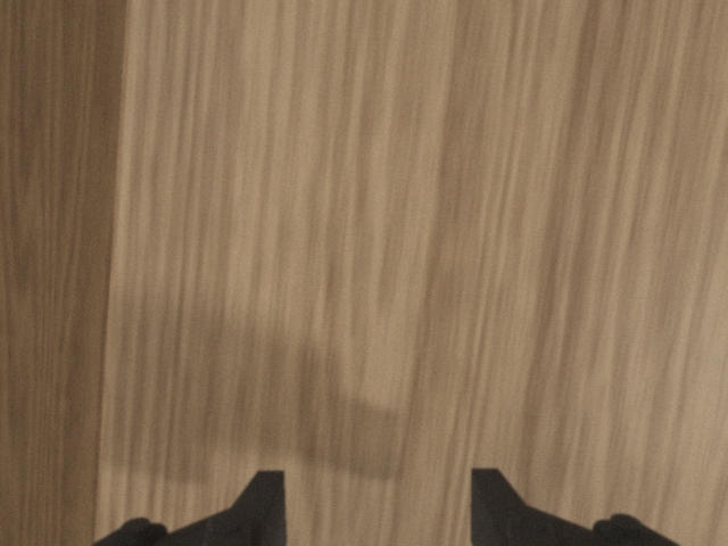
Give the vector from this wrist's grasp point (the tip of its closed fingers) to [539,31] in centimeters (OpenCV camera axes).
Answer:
(3.5, -10.2, 0.2)

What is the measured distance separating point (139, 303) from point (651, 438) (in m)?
0.124

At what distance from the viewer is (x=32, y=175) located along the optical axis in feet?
2.900

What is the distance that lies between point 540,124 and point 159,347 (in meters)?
0.101

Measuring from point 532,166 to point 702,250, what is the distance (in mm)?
43

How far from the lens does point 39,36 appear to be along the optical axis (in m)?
0.857

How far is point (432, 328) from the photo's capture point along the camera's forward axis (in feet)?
0.383

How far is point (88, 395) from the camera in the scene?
92.9 centimetres

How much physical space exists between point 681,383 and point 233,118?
0.120 meters

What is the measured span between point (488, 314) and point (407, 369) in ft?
0.074

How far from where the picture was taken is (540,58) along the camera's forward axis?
11.0cm

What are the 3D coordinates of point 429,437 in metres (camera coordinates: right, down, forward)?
(0.016, 0.039, 0.120)

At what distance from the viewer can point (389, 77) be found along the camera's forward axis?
11.1 cm

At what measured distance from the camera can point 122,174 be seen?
0.113m

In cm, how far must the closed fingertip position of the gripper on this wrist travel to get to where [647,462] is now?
6.6

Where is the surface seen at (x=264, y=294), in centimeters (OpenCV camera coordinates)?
(-2.3, 0.5, 11.6)

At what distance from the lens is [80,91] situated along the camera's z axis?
867mm

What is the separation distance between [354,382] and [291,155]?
0.054 meters

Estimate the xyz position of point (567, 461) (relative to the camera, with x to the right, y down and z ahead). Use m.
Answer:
(0.048, 0.045, 0.120)

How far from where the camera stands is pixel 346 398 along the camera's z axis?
0.390 ft

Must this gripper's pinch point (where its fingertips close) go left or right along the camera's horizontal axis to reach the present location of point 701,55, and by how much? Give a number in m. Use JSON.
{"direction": "right", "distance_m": 0.070}
